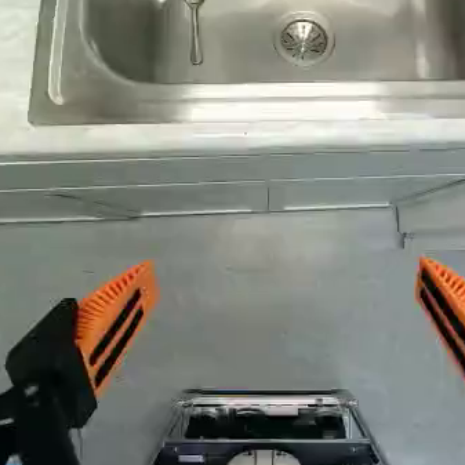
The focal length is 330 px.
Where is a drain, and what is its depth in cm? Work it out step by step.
Pixel: (302, 39)
Edge pixels: (275, 39), (333, 39)
Size in pixels = 333 - 275 = 58 px
True size ≈ 10.7 cm
Depth = focal length · true size / size in pixels = 330 · 10.7 / 58 = 60.9 cm
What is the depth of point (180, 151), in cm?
34.9
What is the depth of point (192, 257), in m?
1.16
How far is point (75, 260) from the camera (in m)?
1.13
